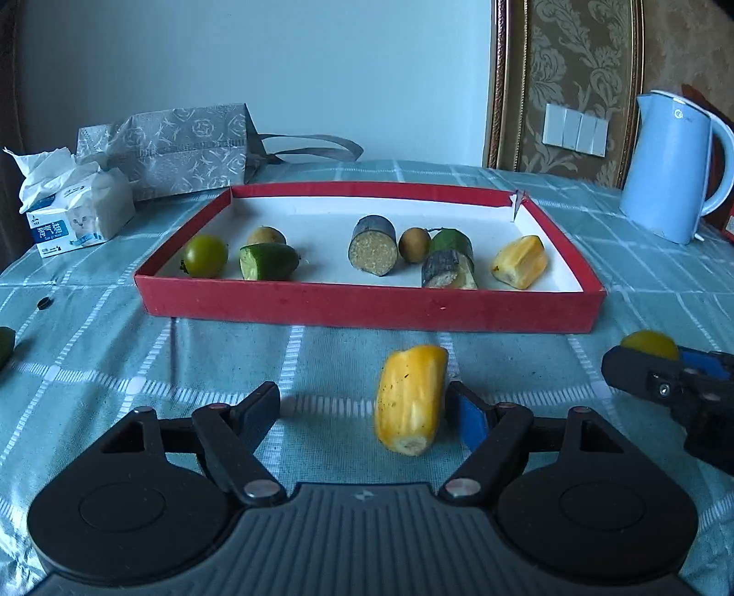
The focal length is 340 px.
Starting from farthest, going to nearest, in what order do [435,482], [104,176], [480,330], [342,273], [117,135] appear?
[117,135] → [104,176] → [342,273] → [480,330] → [435,482]

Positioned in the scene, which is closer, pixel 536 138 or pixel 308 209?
pixel 308 209

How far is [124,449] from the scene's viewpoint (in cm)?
7.2

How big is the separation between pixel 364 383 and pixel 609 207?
52.3 cm

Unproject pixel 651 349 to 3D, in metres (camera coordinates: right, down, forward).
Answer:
(0.132, 0.020, 0.115)

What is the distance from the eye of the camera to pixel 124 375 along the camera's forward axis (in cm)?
17.0

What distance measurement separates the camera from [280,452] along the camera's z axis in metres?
0.141

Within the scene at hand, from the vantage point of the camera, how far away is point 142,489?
2.01 inches

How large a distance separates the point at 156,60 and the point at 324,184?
2.069 ft

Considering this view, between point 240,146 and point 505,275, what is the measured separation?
0.379 metres

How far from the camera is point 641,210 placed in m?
0.396

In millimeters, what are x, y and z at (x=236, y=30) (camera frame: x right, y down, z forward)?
(-265, -577, 510)

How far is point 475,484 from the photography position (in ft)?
0.199

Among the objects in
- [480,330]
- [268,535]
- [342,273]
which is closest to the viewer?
[268,535]

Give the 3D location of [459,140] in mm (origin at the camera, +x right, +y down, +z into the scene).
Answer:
(211, -361, 671)

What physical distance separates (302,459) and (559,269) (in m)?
0.235

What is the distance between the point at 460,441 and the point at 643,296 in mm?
246

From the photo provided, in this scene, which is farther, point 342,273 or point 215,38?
point 215,38

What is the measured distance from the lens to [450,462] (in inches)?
5.41

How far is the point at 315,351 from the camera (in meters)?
0.193

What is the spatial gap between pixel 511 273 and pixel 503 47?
1.767 ft

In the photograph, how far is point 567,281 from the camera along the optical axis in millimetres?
233

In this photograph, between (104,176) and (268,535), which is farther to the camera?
(104,176)
